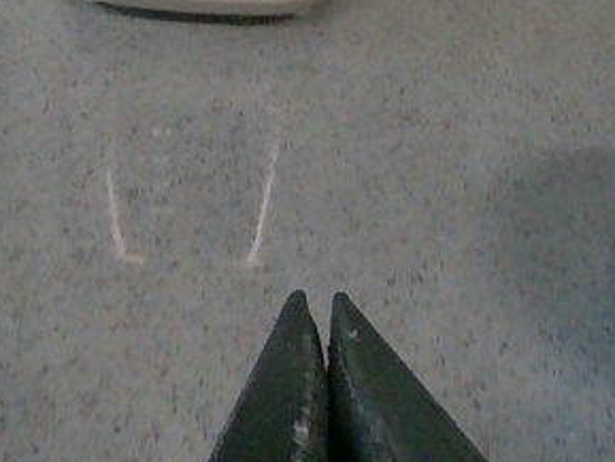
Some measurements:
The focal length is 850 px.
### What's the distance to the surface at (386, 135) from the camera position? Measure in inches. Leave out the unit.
16

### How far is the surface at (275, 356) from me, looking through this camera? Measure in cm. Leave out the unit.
9

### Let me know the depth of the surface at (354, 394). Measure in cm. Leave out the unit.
8

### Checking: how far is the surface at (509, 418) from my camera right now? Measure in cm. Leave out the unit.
29

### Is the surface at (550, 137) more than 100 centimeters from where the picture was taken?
no

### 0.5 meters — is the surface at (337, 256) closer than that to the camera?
yes

